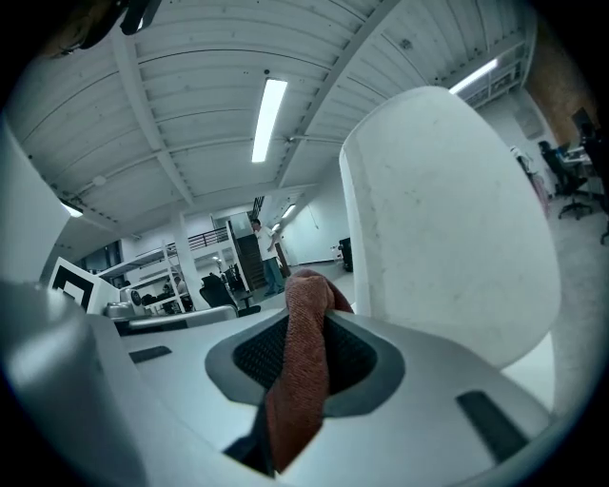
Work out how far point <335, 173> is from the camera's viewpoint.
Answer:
Roughly 3.24 m.
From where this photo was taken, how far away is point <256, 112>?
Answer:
Roughly 1.43 m.
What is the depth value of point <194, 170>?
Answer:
Roughly 1.91 m.
